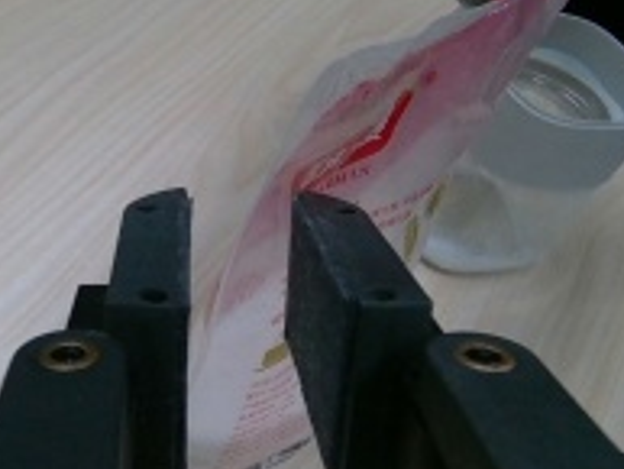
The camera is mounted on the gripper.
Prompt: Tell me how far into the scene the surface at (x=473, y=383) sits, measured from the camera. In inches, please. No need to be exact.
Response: 3

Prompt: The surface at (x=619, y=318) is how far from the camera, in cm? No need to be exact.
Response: 38

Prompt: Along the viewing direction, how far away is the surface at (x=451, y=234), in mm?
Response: 359

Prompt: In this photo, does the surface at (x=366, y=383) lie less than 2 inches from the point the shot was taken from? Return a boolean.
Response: false

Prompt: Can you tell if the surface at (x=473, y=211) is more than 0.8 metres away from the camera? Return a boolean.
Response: false

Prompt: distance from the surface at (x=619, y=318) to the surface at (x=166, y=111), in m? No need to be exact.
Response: 0.26

